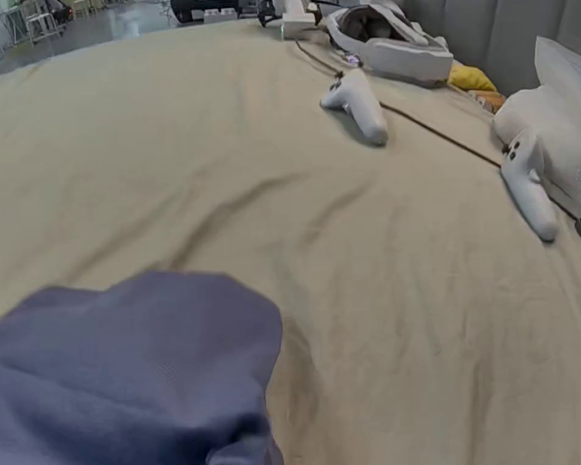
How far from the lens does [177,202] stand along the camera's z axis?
27.0 cm

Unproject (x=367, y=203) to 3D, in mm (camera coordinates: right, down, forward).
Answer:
(65, -25, 289)

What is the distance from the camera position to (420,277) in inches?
9.29

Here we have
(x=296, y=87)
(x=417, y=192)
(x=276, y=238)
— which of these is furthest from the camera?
(x=296, y=87)

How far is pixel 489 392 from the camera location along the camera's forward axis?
0.581 feet

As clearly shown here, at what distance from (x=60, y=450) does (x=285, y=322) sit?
0.457ft

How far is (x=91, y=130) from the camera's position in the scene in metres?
0.370

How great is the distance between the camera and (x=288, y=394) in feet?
0.543

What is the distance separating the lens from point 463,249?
26.3 cm

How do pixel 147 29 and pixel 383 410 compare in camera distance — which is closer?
pixel 383 410

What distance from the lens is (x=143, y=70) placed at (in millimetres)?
541

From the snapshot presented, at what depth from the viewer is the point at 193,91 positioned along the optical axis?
1.481 feet

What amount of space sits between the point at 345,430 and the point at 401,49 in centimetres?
54.9

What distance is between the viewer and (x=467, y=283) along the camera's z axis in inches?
9.35

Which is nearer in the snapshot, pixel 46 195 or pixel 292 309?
pixel 292 309

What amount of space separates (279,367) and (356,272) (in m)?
0.088

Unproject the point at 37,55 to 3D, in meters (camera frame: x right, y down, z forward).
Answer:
(-2.902, -2.479, 3.253)

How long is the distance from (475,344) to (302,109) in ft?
1.052

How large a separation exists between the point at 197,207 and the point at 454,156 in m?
0.293

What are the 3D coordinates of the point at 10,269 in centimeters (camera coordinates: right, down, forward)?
(-21.7, 1.7, 20.8)

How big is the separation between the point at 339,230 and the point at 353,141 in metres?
0.146

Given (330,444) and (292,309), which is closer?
(330,444)

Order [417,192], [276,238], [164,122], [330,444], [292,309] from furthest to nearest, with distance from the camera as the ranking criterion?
[164,122] > [417,192] > [276,238] > [292,309] > [330,444]
